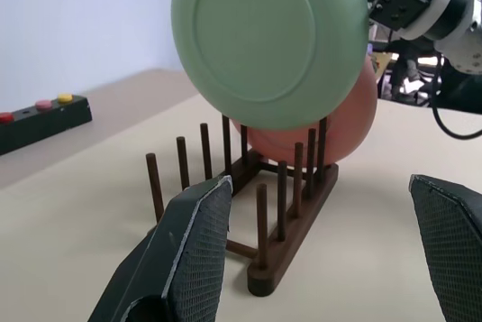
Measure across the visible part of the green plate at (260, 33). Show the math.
True size ≈ 16.1 cm
Edge pixels: (174, 33), (367, 33)
Size in pixels = 367 − 174 = 193 px
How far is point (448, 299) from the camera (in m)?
0.080
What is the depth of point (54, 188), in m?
0.407
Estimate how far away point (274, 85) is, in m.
0.293
